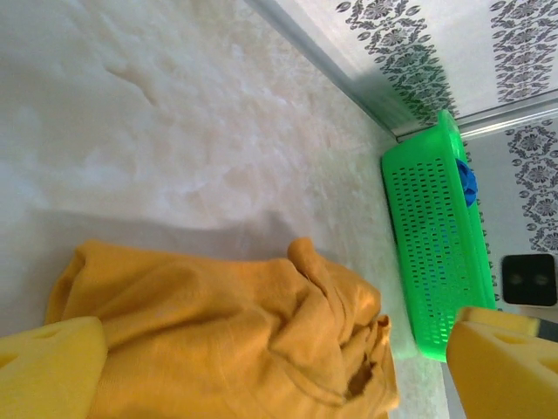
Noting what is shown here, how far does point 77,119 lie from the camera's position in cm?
14.2

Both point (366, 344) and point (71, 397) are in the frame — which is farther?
point (366, 344)

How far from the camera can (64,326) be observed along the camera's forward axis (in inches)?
3.30

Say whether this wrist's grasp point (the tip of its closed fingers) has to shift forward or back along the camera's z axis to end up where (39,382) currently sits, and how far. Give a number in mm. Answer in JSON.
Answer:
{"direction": "back", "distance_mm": 24}

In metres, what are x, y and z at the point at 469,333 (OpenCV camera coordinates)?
(0.049, 0.030, 0.085)

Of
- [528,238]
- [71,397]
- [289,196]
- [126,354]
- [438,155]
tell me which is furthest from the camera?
[528,238]

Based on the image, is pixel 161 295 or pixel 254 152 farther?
pixel 254 152

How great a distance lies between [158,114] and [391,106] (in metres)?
0.498

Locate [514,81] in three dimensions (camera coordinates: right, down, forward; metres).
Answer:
(0.385, -0.208, 0.539)

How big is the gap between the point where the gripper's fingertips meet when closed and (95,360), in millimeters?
49

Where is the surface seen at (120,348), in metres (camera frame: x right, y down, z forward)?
(-0.050, 0.045, 0.111)

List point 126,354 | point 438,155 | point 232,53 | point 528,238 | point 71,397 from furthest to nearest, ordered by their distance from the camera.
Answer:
point 528,238, point 438,155, point 232,53, point 126,354, point 71,397

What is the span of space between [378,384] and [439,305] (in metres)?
0.256

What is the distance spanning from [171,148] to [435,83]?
0.484 m

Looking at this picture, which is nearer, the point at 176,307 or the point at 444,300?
the point at 176,307

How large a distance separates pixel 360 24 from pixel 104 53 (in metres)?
0.312

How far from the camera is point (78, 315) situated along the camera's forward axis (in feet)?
0.380

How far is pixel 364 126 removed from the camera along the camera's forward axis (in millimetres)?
474

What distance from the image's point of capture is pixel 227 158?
0.218m

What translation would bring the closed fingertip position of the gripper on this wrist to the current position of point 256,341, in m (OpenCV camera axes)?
(-0.007, 0.017, 0.043)

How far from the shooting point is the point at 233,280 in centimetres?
15.9

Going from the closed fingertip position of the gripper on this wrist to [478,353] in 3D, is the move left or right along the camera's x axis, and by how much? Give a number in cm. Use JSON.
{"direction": "right", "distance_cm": 4.9}

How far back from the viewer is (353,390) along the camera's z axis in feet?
0.717

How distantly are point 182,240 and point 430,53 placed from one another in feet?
1.418

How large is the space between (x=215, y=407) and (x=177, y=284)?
48 millimetres

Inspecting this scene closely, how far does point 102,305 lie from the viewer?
120 mm

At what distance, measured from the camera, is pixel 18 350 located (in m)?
0.072
